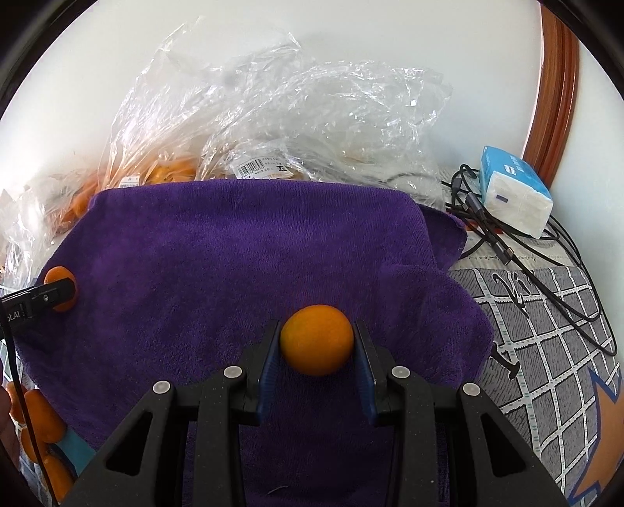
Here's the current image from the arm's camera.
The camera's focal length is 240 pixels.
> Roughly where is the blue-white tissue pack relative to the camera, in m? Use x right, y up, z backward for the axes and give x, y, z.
(0.218, 0.079, -0.189)
